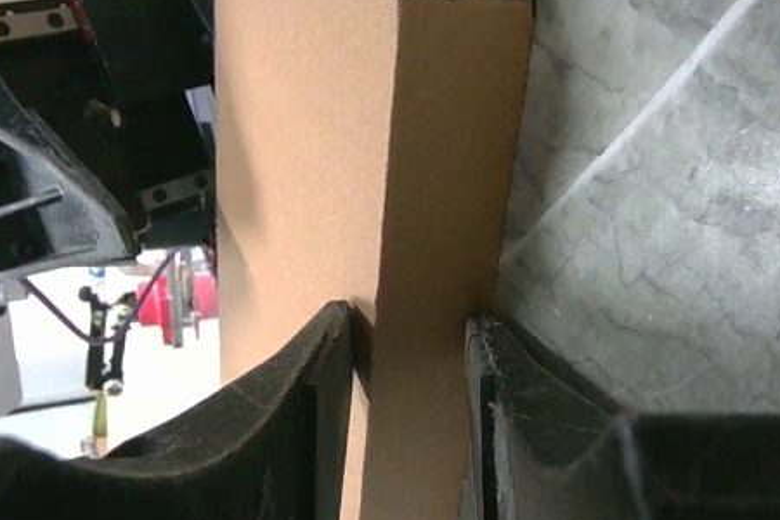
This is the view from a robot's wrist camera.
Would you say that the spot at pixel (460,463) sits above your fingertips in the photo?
no
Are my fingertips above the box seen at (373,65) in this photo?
no
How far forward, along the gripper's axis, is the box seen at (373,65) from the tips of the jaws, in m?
about 0.019m
